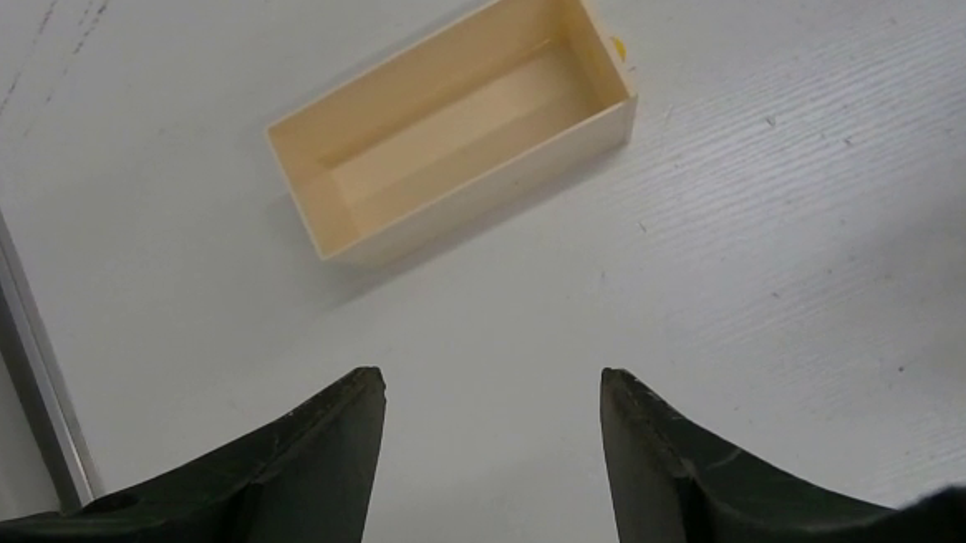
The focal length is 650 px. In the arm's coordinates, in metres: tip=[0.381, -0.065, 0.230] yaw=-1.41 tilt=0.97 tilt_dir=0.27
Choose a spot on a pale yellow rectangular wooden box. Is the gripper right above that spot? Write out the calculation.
Pale yellow rectangular wooden box: at (516, 93)
Going straight down, the gripper lands at: (564, 365)
Error right in the picture ~ -0.025 m
Error up in the picture ~ 0.155 m
Picture right, in the arm's axes = (cos(yaw), sin(yaw)) = (cos(-1.41), sin(-1.41)) = (0.160, -0.987)
Picture up, in the arm's axes = (-sin(yaw), cos(yaw)) = (0.987, 0.160)
Move = error right * picture right + error up * picture up = -0.025 * (0.160, -0.987) + 0.155 * (0.987, 0.160) = (0.149, 0.049) m
Target = tip + move = (0.381, -0.065) + (0.149, 0.049) = (0.530, -0.016) m
Length of the move = sqrt(0.149**2 + 0.049**2) = 0.157 m
Lined up (within 0.02 m)? 0.157 >= 0.02, so no
